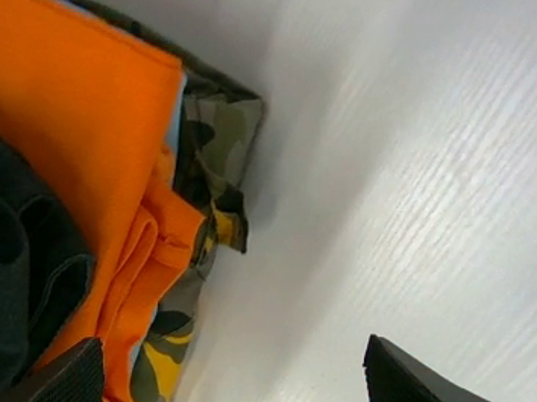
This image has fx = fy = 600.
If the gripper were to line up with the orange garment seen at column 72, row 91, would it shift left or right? left
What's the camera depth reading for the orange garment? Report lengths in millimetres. 273mm
